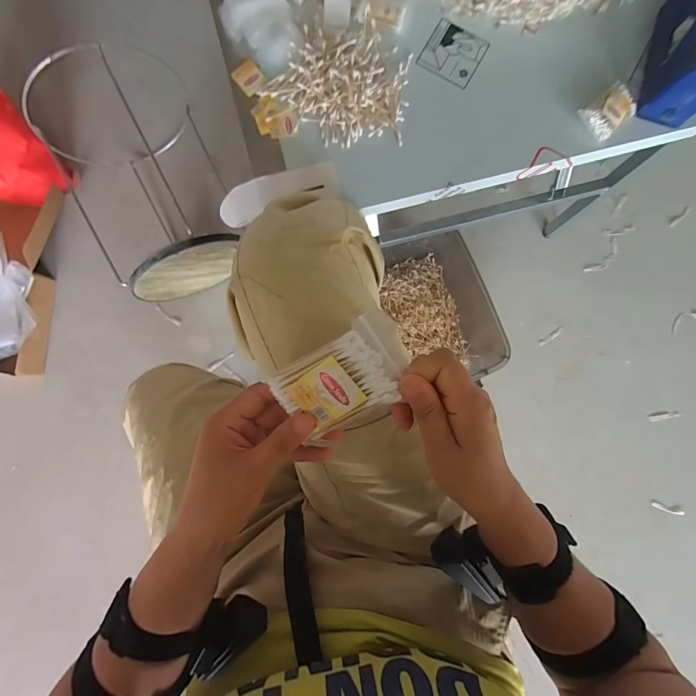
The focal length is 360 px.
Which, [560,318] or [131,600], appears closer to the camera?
[131,600]

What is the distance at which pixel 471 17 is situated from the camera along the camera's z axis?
1.791 ft

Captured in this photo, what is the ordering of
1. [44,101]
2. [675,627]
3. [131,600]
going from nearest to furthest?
[131,600]
[675,627]
[44,101]

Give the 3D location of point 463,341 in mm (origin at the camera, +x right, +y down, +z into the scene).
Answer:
(306, -17, 945)

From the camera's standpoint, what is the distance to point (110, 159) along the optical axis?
978 mm

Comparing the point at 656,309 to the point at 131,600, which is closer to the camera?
the point at 131,600

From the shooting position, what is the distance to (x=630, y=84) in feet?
1.867

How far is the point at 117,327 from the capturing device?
968 mm

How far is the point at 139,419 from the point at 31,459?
710mm

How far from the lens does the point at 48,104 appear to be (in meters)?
1.031

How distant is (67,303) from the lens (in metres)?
0.955

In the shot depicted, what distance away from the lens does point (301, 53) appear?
52.6 centimetres

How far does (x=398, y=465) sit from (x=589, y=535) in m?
0.908

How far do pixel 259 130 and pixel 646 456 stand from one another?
4.152 feet

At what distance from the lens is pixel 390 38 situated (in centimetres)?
56.1

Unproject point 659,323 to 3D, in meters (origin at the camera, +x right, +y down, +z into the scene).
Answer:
(0.878, -0.070, 1.008)

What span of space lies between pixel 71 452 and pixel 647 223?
5.720 feet

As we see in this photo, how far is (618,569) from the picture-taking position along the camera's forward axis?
90.3cm

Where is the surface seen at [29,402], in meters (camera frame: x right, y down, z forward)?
(-0.838, 0.144, 0.942)

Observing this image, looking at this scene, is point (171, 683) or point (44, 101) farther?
point (44, 101)

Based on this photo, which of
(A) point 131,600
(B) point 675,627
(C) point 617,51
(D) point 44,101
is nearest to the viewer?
(A) point 131,600

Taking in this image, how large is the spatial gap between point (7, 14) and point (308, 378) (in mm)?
1632

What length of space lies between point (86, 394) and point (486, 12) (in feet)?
3.915
